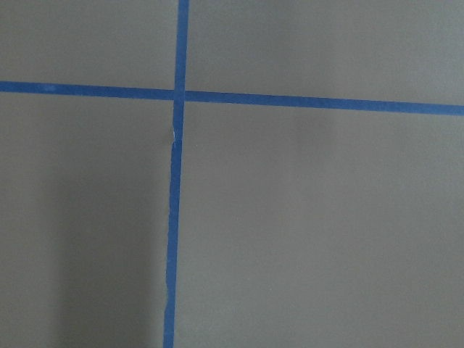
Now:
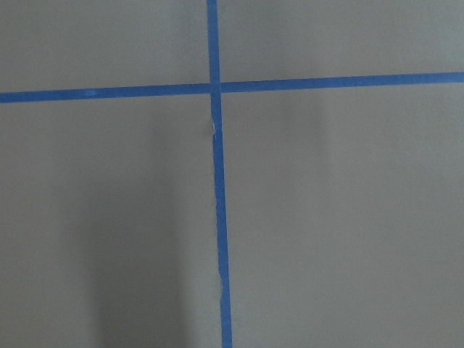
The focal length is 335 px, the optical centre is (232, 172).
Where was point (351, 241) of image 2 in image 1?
[301, 261]
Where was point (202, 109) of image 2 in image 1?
[164, 115]
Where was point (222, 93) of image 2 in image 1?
[185, 102]
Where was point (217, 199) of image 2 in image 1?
[170, 209]
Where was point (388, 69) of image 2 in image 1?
[355, 94]
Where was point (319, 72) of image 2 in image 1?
[286, 90]
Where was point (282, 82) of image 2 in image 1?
[247, 96]
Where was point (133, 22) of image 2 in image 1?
[100, 19]
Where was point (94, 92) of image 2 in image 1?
[53, 87]
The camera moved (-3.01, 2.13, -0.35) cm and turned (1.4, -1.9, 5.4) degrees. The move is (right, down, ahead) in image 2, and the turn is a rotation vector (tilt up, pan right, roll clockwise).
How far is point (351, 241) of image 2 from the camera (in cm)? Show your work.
In image 1: (301, 261)
Lens distortion: small
With the camera's turn undone = (301, 261) rotated by (-1.4, 1.9, -5.4) degrees = (322, 263)
Disparity in x = 322 - 351 = -29 px
Pixels from centre = 322 - 232 = 90 px
Depth = (focal length · move right - pixels from centre · move ahead) / disparity = (335 · (-3.01) - 90 · (-0.35)) / (-29) = (-1008.35 - (-31.5)) / (-29) = -976.85 / (-29) = 33.7 cm
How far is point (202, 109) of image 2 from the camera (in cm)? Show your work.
In image 1: (164, 115)
Lens distortion: small
With the camera's turn undone = (164, 115) rotated by (-1.4, 1.9, -5.4) degrees = (171, 130)
Disparity in x = 171 - 202 = -31 px
Pixels from centre = 171 - 232 = -61 px
Depth = (focal length · move right - pixels from centre · move ahead) / disparity = (335 · (-3.01) - (-61) · (-0.35)) / (-31) = (-1008.35 - 21.35) / (-31) = -1029.7 / (-31) = 33.2 cm
